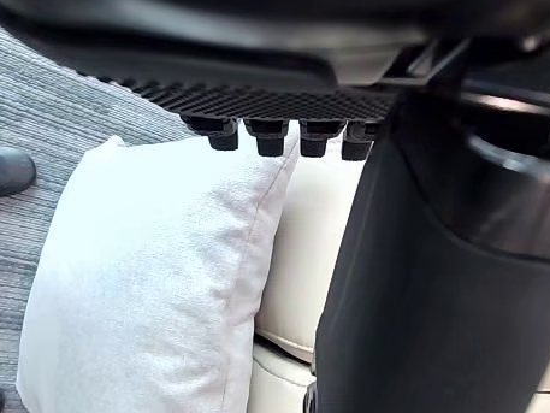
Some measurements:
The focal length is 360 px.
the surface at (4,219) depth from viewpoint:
518 mm
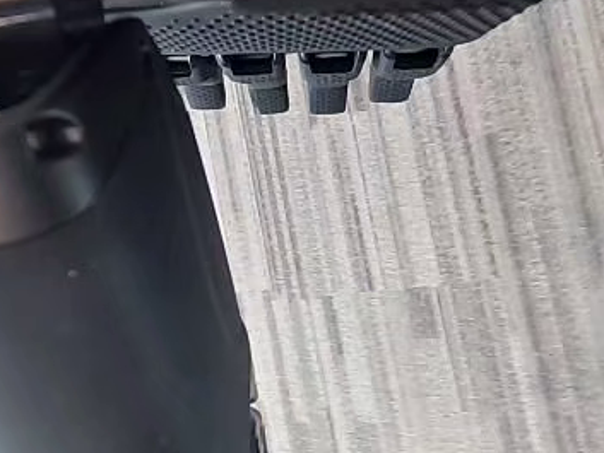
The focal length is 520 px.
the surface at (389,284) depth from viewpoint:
723 mm
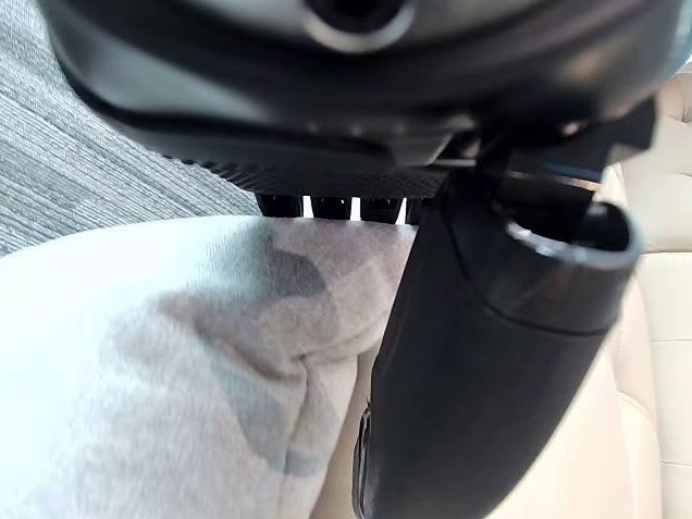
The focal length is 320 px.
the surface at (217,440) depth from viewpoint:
84 mm
